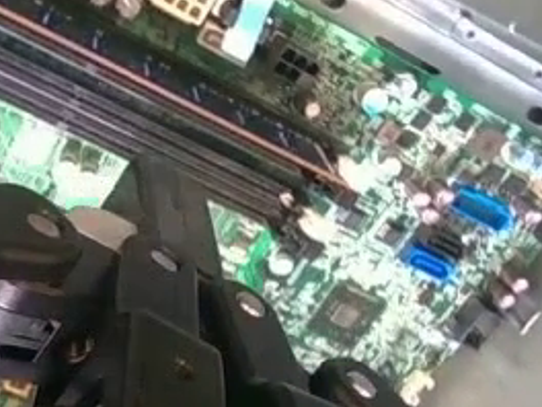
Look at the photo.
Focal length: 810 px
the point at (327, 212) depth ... 27 cm
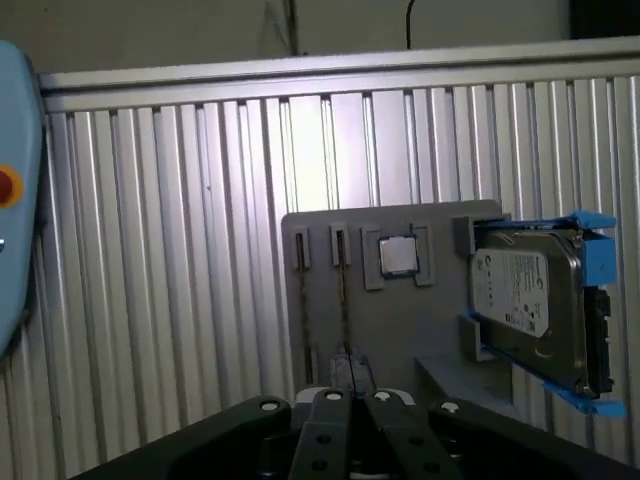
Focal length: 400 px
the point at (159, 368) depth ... 37 cm
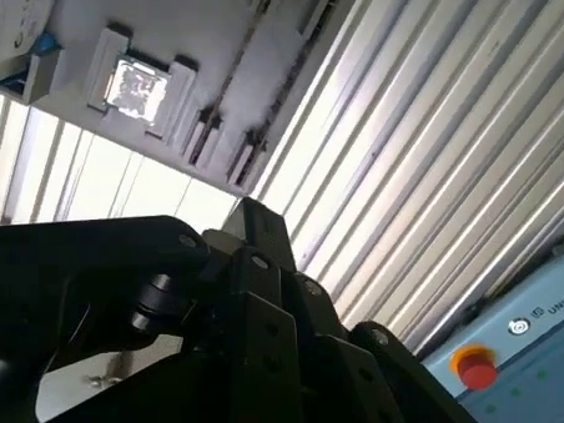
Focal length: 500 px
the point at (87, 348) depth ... 9 cm
